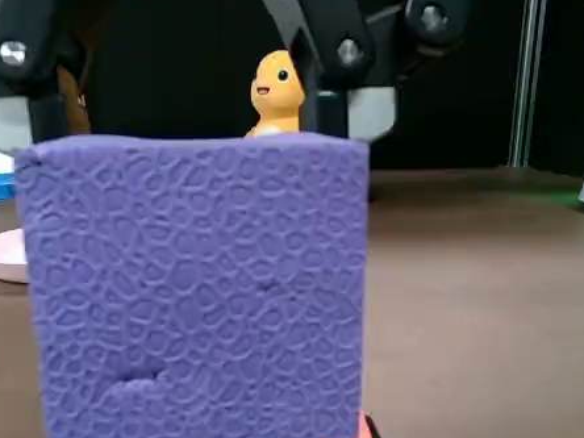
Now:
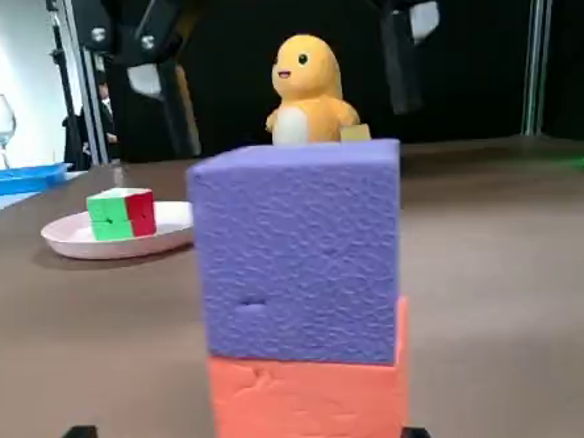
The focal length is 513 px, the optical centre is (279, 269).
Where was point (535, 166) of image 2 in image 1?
[522, 199]
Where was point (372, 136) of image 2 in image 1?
hidden
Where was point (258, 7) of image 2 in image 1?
[243, 21]
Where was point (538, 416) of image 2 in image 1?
out of view
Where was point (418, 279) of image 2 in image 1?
[389, 329]
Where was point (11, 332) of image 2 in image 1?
out of view
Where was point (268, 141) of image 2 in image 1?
hidden
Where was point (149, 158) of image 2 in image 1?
hidden
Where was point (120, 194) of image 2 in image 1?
hidden
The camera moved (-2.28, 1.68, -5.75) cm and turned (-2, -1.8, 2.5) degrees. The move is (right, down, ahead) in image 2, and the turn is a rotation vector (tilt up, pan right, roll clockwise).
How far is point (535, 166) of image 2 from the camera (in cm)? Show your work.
Match in image 1: (522, 199)
Lens distortion: small
With the camera's turn undone = (522, 199) rotated by (2, 1.8, -2.5) degrees = (540, 168)
Shift in x = 540 - 535 = 5 px, too small to triangulate
Estimated depth ≈ 85.4 cm
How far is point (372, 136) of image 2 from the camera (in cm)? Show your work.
Match in image 1: hidden, so can't triangulate
Estimated depth ≈ 136.2 cm
